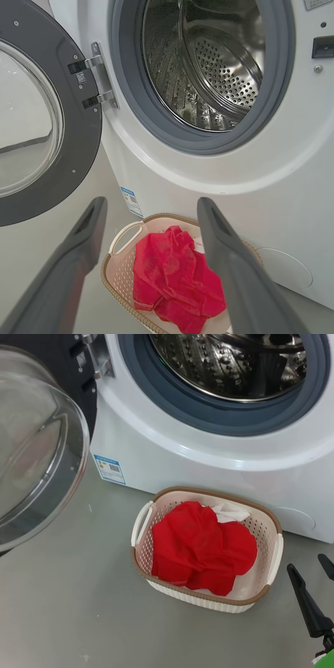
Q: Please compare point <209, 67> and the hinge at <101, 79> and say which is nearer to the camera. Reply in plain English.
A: The hinge at <101, 79> is the nearer one.
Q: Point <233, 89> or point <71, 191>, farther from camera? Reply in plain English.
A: Point <233, 89> sits farther back.
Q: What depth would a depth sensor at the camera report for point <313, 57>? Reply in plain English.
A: 27.7cm, roughly.
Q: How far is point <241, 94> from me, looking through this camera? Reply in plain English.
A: I'd estimate 72.7cm.
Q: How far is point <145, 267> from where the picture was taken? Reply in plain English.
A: Somewhere near 47.4cm.
